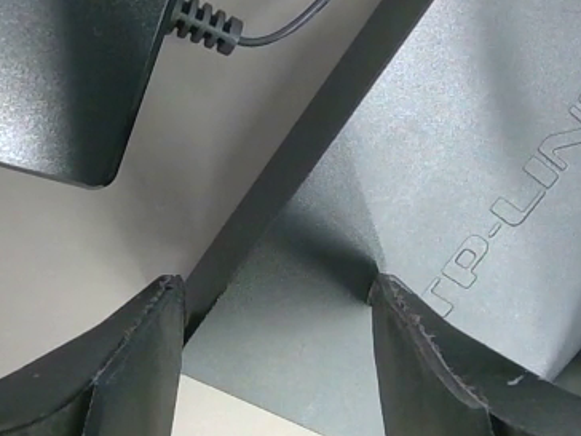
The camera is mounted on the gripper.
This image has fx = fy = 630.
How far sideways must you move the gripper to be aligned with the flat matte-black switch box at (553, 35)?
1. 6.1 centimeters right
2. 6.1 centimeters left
1
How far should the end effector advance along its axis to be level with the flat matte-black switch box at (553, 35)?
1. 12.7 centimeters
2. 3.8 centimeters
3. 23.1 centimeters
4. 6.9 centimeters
2
